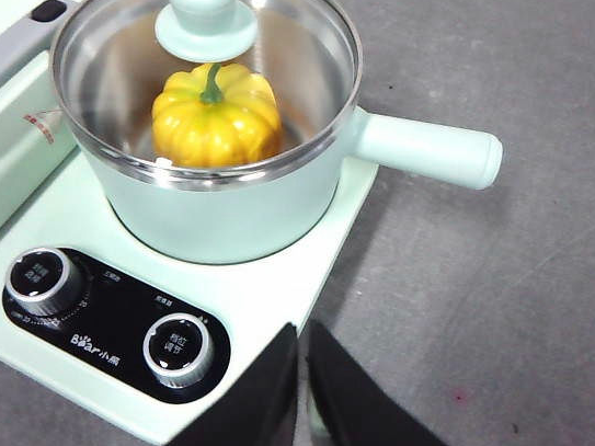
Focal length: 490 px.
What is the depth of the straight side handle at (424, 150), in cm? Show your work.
Actual size ≈ 2.8 cm
Edges: (418, 174), (431, 124)
Apparent size = √((431 − 418)² + (174 − 124)²) = 52 px
Distance from the camera = focal length × actual size / apparent size = 490 × 2.8 / 52 = 26.4 cm
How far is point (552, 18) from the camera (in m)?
0.520
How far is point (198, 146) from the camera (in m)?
0.281
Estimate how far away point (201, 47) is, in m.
0.234
